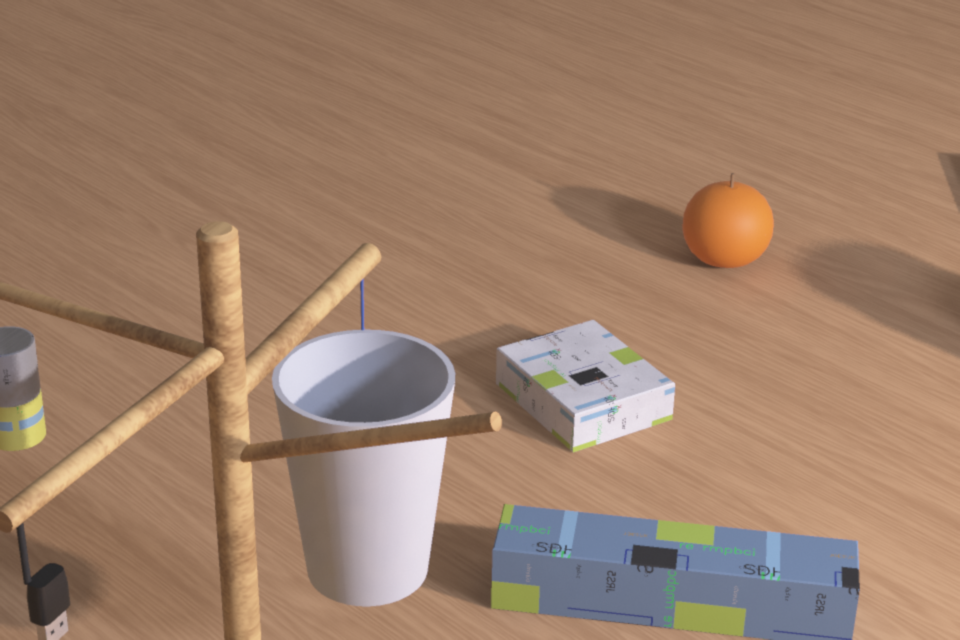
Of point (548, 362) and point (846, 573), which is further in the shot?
point (548, 362)

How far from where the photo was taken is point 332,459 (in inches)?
30.92

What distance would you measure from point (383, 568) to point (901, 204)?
69.2cm

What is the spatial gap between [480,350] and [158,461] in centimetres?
23.1

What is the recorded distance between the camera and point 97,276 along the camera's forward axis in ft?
4.130

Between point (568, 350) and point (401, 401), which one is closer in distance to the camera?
point (401, 401)

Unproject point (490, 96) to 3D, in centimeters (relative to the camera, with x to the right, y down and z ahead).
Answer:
(0.9, -19.0, 154.4)

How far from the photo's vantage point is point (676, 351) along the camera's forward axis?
3.885 ft

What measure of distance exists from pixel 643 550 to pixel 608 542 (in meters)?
0.019

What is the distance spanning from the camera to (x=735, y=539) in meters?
0.943

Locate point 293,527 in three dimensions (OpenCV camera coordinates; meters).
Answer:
(-0.104, 0.116, 1.012)

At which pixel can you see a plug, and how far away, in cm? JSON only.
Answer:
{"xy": [49, 601], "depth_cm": 65.3}

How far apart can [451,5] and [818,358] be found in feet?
2.260

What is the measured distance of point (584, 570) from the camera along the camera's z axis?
0.931 metres

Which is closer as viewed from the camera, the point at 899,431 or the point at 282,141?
the point at 899,431

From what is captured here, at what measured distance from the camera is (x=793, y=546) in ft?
3.079

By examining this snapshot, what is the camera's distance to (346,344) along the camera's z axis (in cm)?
84.0

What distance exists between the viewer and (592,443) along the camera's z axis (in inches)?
42.71
